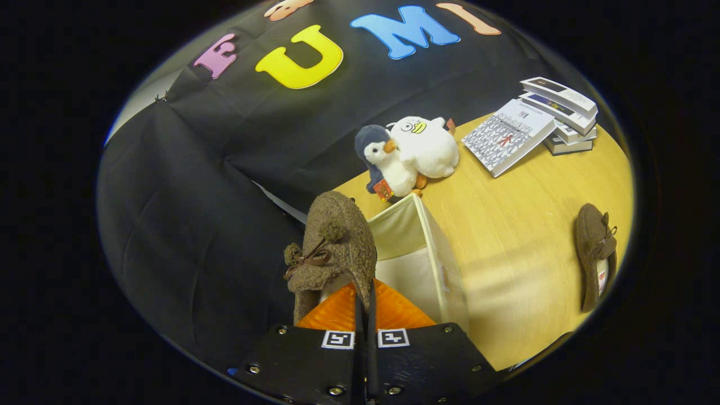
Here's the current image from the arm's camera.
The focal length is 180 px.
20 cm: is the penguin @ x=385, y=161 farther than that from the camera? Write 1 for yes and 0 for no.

1

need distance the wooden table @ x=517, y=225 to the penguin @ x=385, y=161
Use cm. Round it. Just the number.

33

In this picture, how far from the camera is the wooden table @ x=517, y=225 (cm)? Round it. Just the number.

27

